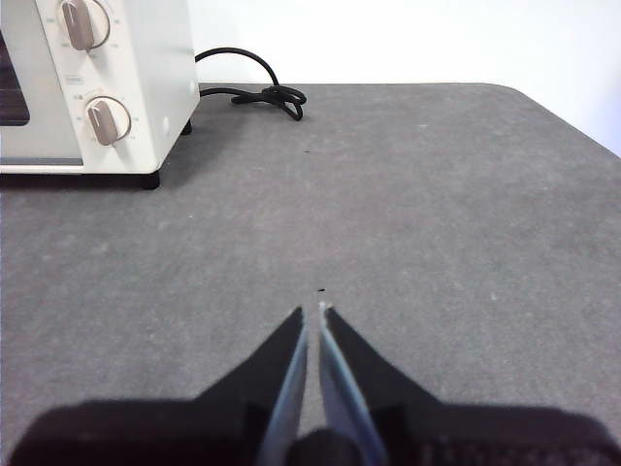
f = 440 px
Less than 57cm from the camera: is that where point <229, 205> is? Yes
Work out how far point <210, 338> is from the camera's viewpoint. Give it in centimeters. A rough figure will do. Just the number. 28
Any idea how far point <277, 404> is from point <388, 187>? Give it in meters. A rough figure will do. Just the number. 0.39
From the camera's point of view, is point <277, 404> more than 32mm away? Yes
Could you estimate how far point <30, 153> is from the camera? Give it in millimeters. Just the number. 386
